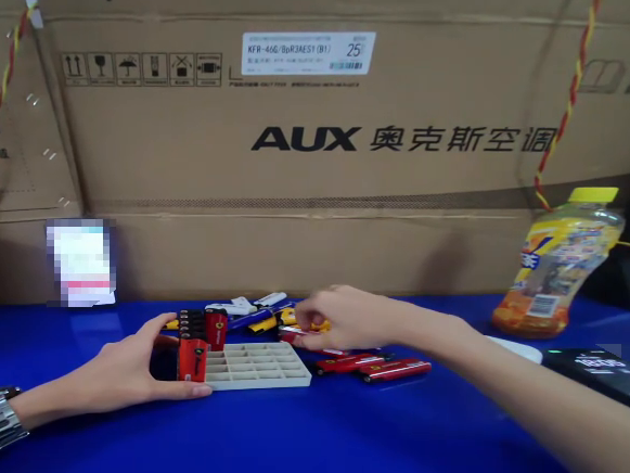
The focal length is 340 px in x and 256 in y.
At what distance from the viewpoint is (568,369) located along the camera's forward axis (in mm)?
387

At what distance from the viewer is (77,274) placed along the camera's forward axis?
43.2 centimetres

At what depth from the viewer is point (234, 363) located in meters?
0.297

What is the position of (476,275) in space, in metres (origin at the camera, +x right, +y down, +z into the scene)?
(0.245, 0.090, 0.648)

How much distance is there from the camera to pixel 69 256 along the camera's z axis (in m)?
0.428

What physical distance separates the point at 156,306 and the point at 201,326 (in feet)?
0.852

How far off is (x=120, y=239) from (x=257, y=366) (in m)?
0.316

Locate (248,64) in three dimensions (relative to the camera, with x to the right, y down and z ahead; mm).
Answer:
(-83, -253, 433)

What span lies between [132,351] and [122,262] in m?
0.268

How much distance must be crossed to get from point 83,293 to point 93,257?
2.97 inches

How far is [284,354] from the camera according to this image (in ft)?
1.096

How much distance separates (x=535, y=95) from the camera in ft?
1.833

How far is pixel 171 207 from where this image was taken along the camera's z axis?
455 millimetres

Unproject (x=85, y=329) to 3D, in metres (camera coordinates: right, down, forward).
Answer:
(-0.321, 0.170, 0.392)

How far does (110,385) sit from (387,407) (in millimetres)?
222

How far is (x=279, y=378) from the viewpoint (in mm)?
286

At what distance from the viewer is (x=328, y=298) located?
32.0cm
